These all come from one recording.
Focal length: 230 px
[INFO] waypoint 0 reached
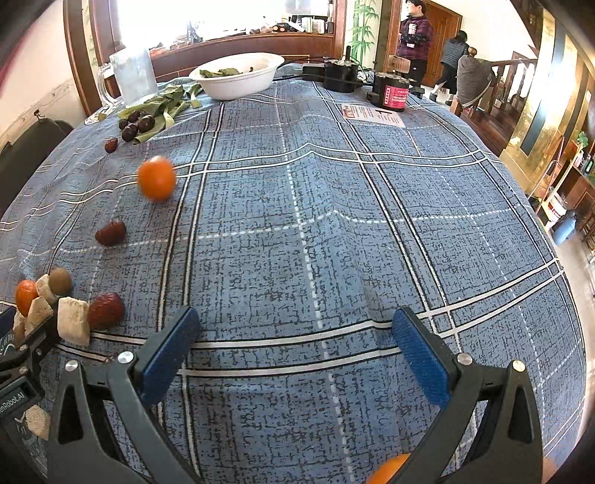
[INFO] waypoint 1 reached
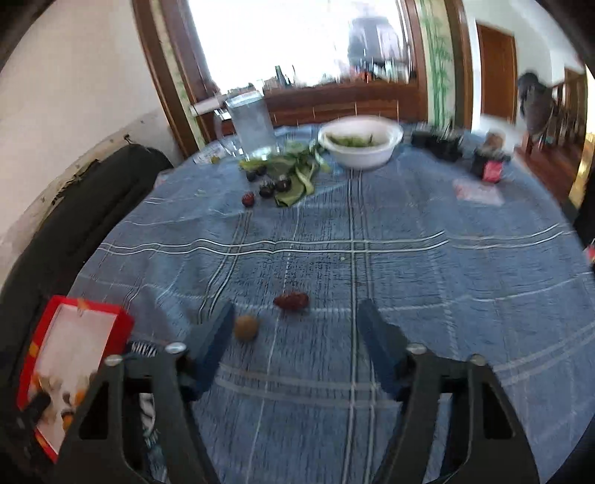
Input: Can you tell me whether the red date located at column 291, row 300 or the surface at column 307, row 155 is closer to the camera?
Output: The red date located at column 291, row 300.
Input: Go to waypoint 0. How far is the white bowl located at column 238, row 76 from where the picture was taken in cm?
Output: 23.5 cm.
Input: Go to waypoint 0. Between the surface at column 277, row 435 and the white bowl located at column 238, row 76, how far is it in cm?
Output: 35.4 cm.
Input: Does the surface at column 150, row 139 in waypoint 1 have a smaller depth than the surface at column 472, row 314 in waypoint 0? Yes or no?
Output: No.
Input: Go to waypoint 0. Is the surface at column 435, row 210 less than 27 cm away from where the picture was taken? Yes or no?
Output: Yes.
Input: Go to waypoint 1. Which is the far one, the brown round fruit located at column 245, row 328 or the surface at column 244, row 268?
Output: The surface at column 244, row 268.
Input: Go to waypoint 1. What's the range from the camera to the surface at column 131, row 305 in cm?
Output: 24.7 cm.
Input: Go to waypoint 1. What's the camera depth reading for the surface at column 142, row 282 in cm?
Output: 27.2 cm.
